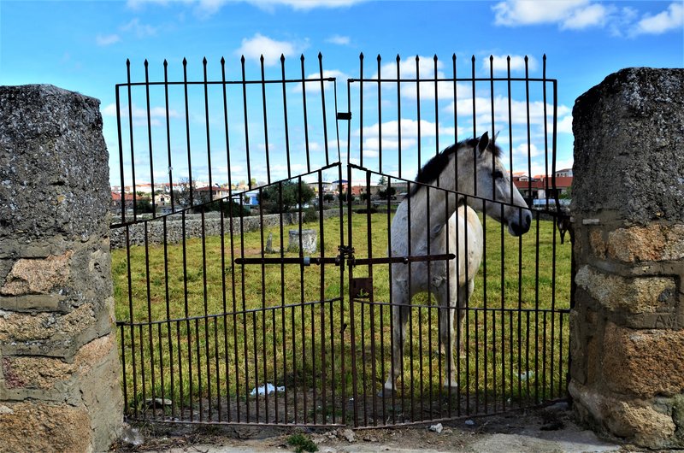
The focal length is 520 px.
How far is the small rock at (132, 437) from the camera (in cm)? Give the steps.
Edges: (121, 437), (144, 437)
Physical size ≈ 15.5 cm
Size in the image = 144 - 121 = 23 px
Depth = focal length × physical size / size in the image = 520 × 15.5 / 23 = 350.4 cm
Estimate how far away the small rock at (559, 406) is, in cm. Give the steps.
Edges: (545, 408), (569, 405)
Physical size ≈ 17.9 cm
Size in the image = √((569 - 545)² + (408 - 405)²) = 24 px
Depth = focal length × physical size / size in the image = 520 × 17.9 / 24 = 387.8 cm
